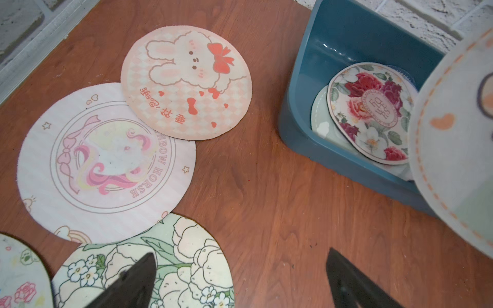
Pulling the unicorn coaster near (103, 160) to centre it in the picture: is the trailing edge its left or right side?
left

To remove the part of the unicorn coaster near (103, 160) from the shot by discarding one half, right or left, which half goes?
left

